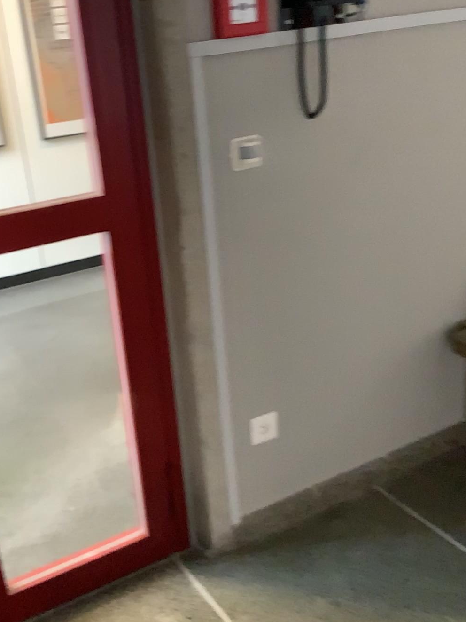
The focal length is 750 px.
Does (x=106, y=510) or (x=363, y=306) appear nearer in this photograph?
(x=363, y=306)

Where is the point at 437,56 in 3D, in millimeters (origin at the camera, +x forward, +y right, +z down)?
(2180, 589, -734)

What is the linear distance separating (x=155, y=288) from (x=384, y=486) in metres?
1.08

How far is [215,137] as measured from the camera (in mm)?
1873

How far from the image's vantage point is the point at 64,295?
435 centimetres

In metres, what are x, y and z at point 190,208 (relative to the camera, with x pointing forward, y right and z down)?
(1.85, -0.10, -0.25)

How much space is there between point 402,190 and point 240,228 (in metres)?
0.57

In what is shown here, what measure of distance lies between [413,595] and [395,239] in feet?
3.29

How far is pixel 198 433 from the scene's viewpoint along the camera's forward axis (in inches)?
82.2

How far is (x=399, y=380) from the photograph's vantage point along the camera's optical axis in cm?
249

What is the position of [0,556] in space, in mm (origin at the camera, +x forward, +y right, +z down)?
(2237, -690, 729)

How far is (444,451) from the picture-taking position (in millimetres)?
2642

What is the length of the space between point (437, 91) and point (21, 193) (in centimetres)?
278

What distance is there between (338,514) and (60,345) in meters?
1.84

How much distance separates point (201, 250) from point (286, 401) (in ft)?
1.98

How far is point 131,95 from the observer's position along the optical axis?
1.77 meters

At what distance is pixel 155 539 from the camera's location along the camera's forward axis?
2201mm

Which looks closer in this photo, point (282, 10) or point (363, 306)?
point (282, 10)

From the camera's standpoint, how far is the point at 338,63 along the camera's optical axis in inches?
79.0

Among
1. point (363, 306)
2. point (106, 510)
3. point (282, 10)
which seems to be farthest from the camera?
point (106, 510)

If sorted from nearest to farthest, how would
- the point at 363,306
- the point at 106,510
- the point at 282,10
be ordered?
the point at 282,10 → the point at 363,306 → the point at 106,510

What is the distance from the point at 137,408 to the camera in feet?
6.63
